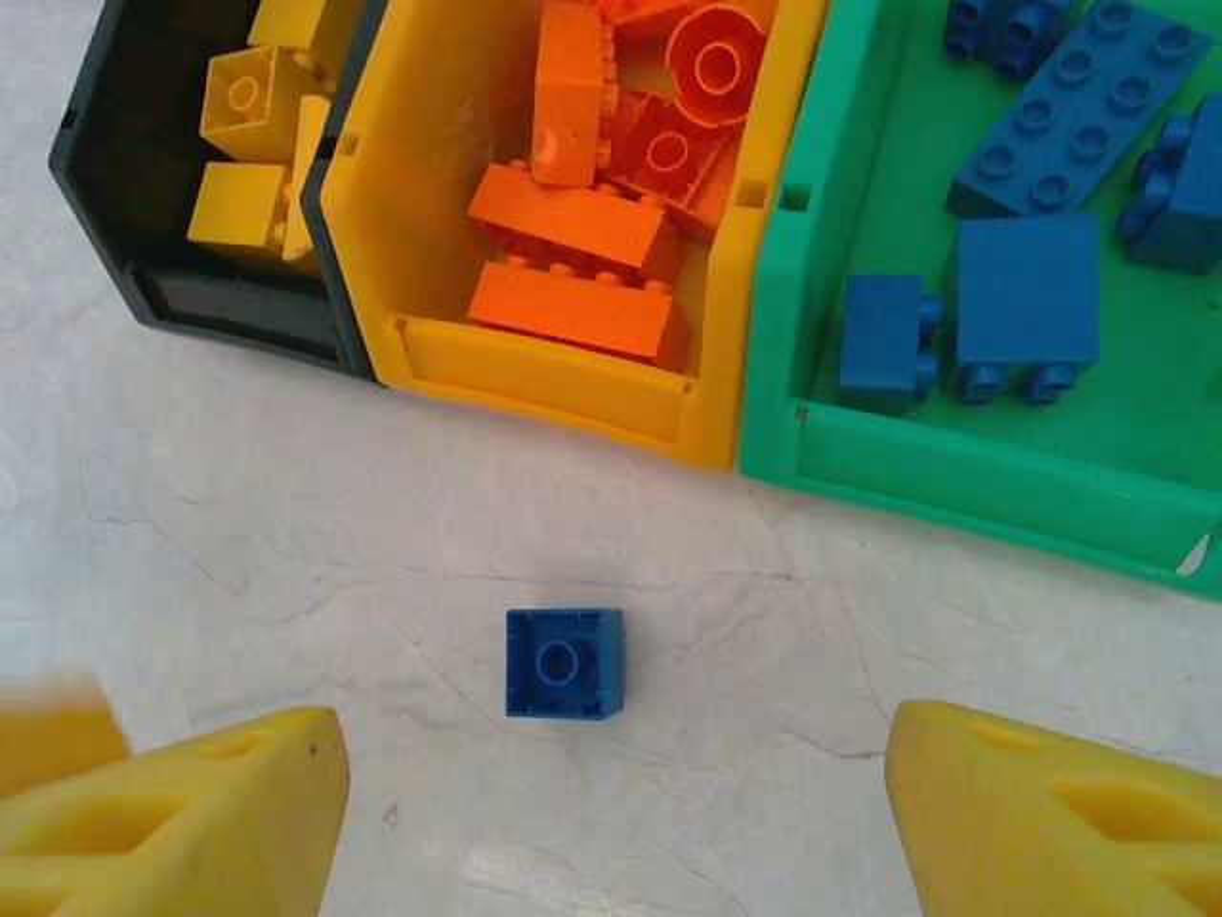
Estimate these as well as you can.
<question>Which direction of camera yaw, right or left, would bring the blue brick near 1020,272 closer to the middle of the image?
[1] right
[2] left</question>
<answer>[1]</answer>
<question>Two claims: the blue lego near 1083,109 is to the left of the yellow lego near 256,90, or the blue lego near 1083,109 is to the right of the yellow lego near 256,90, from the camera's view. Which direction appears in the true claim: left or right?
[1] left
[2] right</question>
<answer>[2]</answer>
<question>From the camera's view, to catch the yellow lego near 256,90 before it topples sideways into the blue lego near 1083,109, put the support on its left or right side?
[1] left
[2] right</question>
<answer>[2]</answer>
